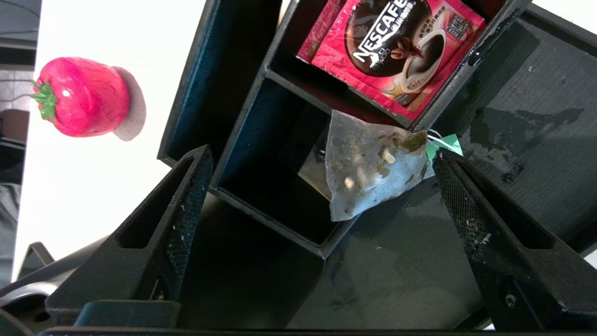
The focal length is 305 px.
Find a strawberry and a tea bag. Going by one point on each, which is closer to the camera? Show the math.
Strawberry: pixel (81, 96), depth ≈ 26.1 cm
Tea bag: pixel (373, 172), depth ≈ 12.5 cm
Compare the depths: 12.5 < 26.1
Answer: tea bag
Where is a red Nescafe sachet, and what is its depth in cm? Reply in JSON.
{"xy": [396, 50], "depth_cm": 15.9}
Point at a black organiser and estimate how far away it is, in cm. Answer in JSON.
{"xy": [261, 140], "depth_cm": 19.3}
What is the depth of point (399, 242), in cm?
23.2
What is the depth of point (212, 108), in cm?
18.5
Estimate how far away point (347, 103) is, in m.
0.17
